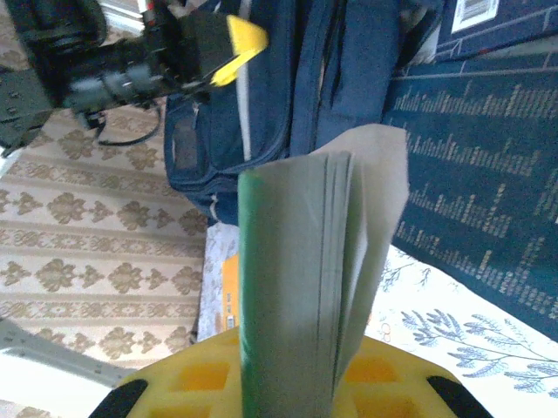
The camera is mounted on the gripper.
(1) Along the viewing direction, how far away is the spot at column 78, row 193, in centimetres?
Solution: About 73.2 centimetres from the camera.
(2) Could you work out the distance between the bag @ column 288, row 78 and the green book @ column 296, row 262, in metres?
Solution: Roughly 0.267 metres.
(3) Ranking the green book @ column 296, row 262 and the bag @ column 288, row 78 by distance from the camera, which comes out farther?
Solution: The bag is further.
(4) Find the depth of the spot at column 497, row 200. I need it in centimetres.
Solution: Somewhere near 17.7 centimetres.
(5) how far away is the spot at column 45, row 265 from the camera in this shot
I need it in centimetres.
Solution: 69.3 centimetres, roughly.
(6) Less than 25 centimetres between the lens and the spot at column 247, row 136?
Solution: no
